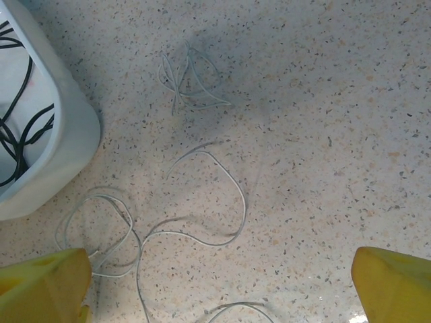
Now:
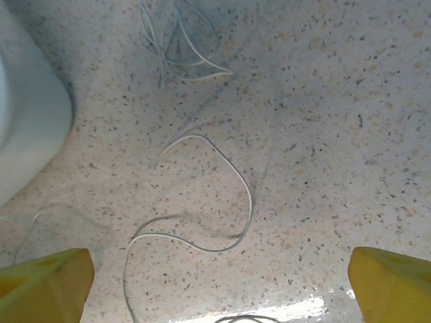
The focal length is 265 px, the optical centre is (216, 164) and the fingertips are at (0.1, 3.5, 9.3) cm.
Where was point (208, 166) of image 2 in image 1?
[210, 177]
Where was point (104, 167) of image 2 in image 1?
[124, 178]
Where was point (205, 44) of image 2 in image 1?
[209, 82]
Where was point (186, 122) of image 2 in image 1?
[193, 142]
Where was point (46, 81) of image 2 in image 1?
[84, 108]
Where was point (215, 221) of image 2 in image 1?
[216, 222]
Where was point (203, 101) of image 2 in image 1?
[207, 125]
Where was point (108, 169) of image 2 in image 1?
[127, 179]
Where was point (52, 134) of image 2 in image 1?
[84, 152]
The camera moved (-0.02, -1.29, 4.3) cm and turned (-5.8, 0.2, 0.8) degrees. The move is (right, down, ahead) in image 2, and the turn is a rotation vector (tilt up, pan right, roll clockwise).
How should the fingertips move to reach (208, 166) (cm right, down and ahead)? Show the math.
In image 1: (210, 177)
Lens distortion: small
With the camera's turn undone = (210, 177) rotated by (5.8, -0.2, -0.8) degrees = (209, 150)
Parallax in y = 150 − 166 = -16 px
Pixels from centre = 150 − 164 = -14 px
Depth = (focal length × move down − pixels from centre × move ahead) / parallax = (265 × (-1.29) − (-14) × 4.3) / (-16) = (-341.85 − (-60.2)) / (-16) = -281.65 / (-16) = 17.6 cm
Right of the camera = (x − centre x) × depth / focal length = (208 − 216) × 17.6 / 265 = -0.5 cm
Down from the camera = (y − centre y) × depth / focal length = (166 − 164) × 17.6 / 265 = 0.1 cm
Offset = (right, down, depth) − fingertips = (-0.5, 0.1, 17.6) − (0.1, 3.5, 9.3) = (-0.6, -3.4, 8.3) cm
Is that point where the fingertips would close? no
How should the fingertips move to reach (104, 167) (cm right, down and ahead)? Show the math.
In image 1: (124, 178)
Lens distortion: small
With the camera's turn undone = (124, 178) rotated by (5.8, -0.2, -0.8) degrees = (123, 152)
Parallax in x = 123 − 104 = 19 px
Pixels from centre = 123 − 216 = -93 px
Depth = (focal length × move right − pixels from centre × move ahead) / parallax = (265 × (-0.02) − (-93) × 4.3) / 19 = (-5.3 − (-399.9)) / 19 = 394.6 / 19 = 20.8 cm
Right of the camera = (x − centre x) × depth / focal length = (104 − 216) × 20.8 / 265 = -8.8 cm
Down from the camera = (y − centre y) × depth / focal length = (167 − 164) × 20.8 / 265 = 0.2 cm
Offset = (right, down, depth) − fingertips = (-8.8, 0.2, 20.8) − (0.1, 3.5, 9.3) = (-8.9, -3.3, 11.5) cm
Is that point where the fingertips would close? no
